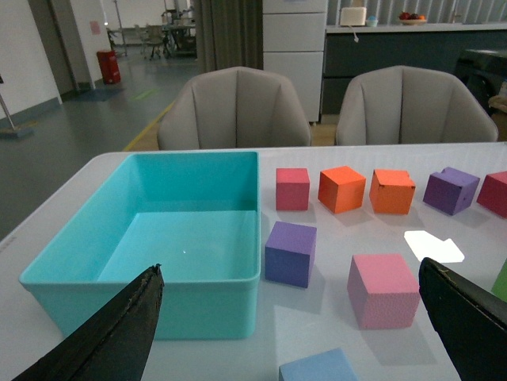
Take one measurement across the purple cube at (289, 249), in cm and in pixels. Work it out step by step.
Real span ≈ 8.0 cm
Edge pixels: (284, 283), (294, 224)
Span in pixels = sqrt((294 - 284)^2 + (283 - 224)^2) = 60 px
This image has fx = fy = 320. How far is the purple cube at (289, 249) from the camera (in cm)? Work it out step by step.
Distance from the camera = focal length * real span / span in pixels = 320 * 8.0 / 60 = 42.7 cm
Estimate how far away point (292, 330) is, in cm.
36.3
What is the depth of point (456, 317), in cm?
8.1
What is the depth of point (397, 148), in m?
0.826
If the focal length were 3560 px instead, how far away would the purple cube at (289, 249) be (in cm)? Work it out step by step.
Distance from the camera = focal length * real span / span in pixels = 3560 * 8.0 / 60 = 474.7 cm
